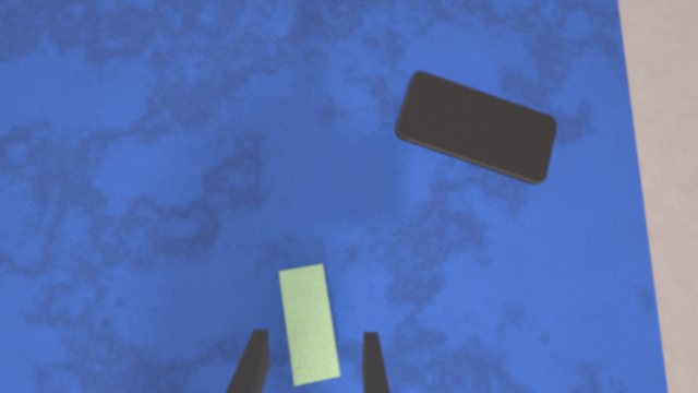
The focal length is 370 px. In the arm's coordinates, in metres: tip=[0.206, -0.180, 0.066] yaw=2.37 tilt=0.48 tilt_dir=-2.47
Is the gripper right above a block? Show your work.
Block: pixel (309, 324)
Where the gripper would land: (316, 316)
Error right in the image ≈ -0.005 m
Error up in the image ≈ -0.006 m
Image right, in the arm's axes = (cos(yaw), sin(yaw)) = (cos(2.37), sin(2.37)) = (-0.717, 0.697)
Image up, in the arm's axes = (-sin(yaw), cos(yaw)) = (-0.697, -0.717)
Move = error right * image right + error up * image up = -0.005 * (-0.717, 0.697) + (-0.006) * (-0.697, -0.717) = (0.008, 0.001) m
Target = tip + move = (0.206, -0.180) + (0.008, 0.001) = (0.214, -0.179) m
Distance to move = sqrt(0.008^2 + 0.001^2) = 0.008 m
Lined up (within 0.02 m)? 0.008 < 0.02, so yes
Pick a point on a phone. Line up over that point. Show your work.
Phone: pixel (477, 128)
Where the gripper would land: (316, 316)
Error right in the image ≈ 0.146 m
Error up in the image ≈ 0.168 m
Image right, in the arm's axes = (cos(yaw), sin(yaw)) = (cos(2.37), sin(2.37)) = (-0.717, 0.697)
Image up, in the arm's axes = (-sin(yaw), cos(yaw)) = (-0.697, -0.717)
Move = error right * image right + error up * image up = 0.146 * (-0.717, 0.697) + 0.168 * (-0.697, -0.717) = (-0.222, -0.019) m
Target = tip + move = (0.206, -0.180) + (-0.222, -0.019) = (-0.016, -0.199) m
Distance to move = sqrt((-0.222)^2 + (-0.019)^2) = 0.223 m
Lined up before the move (within 0.02 m)? 0.223 >= 0.02, so no
